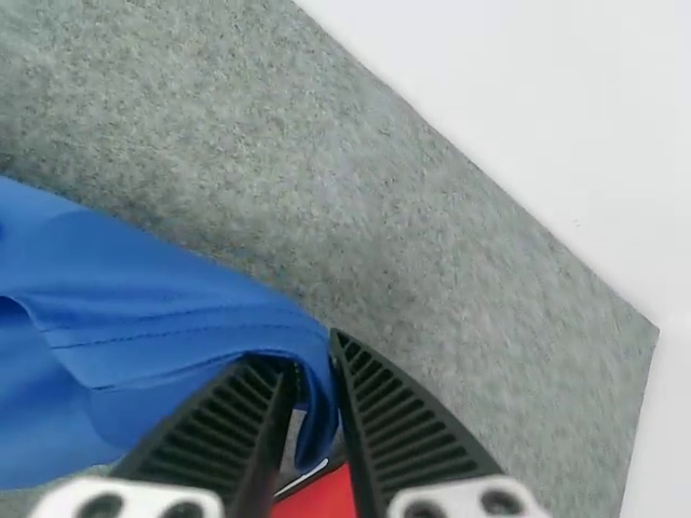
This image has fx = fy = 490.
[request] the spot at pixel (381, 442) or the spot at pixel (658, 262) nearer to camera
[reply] The spot at pixel (381, 442).
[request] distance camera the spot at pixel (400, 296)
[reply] Approx. 39.5 cm.
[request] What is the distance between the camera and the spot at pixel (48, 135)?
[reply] Approx. 29.1 cm.
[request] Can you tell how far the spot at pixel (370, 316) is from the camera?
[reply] Approx. 37.8 cm.
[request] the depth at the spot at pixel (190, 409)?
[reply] Approx. 9.5 cm.
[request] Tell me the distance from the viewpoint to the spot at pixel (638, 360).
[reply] Approx. 53.0 cm.
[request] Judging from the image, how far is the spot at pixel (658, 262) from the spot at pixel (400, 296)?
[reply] Approx. 26.0 cm.
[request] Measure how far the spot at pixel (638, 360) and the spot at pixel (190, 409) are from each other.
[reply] Approx. 56.5 cm.
